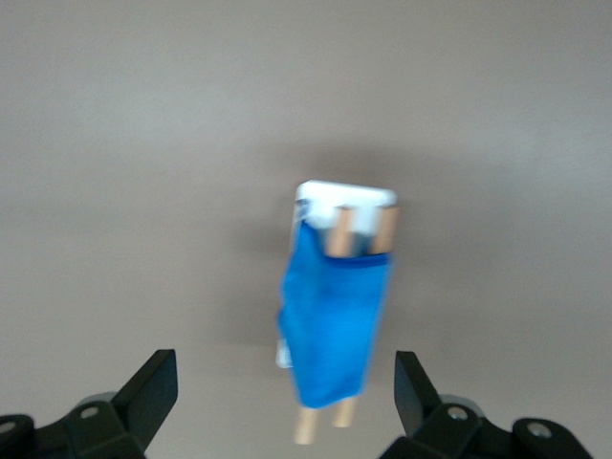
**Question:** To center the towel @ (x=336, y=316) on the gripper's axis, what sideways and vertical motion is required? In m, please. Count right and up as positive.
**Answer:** [+0.035, -0.030]

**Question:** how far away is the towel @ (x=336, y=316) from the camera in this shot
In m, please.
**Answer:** 0.341

